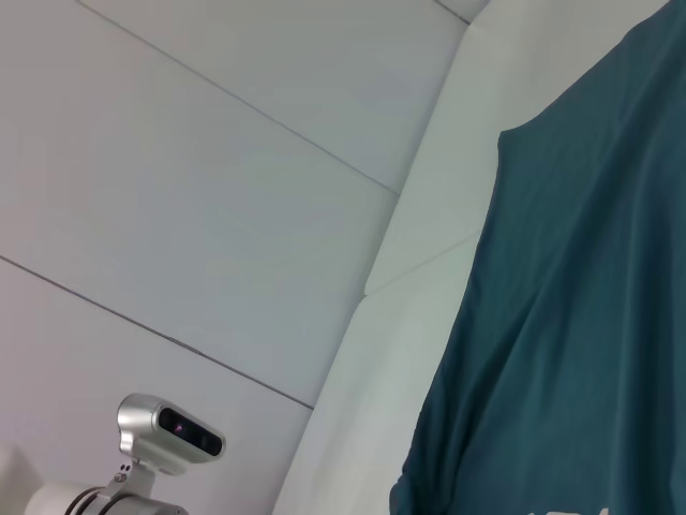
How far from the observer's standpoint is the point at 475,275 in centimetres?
65.1

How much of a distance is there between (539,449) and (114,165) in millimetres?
748

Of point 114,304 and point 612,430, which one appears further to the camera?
point 114,304

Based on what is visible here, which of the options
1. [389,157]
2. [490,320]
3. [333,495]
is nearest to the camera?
[490,320]

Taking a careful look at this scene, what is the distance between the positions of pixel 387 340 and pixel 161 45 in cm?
60.1

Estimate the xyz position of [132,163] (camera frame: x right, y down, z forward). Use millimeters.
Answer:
(-320, -143, 964)

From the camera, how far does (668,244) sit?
0.41m

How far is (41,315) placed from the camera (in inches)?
33.97

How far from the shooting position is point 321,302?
101.8 cm

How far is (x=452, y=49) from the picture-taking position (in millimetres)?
1255

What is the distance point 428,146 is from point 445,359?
583 millimetres

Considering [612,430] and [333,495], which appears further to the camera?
[333,495]

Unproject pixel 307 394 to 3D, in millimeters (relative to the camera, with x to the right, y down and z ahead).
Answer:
(-63, 199, 969)

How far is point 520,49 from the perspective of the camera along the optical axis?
2.969 ft

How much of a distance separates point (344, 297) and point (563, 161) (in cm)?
49.8

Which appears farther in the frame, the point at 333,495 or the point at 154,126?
the point at 154,126

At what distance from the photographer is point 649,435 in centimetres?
34.3

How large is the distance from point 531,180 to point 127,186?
0.59 m

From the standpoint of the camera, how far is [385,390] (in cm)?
73.8

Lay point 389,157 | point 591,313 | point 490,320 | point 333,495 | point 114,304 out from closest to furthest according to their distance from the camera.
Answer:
1. point 591,313
2. point 490,320
3. point 333,495
4. point 114,304
5. point 389,157

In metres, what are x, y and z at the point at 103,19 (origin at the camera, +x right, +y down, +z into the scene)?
(-0.377, -0.370, 1.007)

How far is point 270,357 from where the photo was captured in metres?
0.96

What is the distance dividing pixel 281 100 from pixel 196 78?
13.9 cm
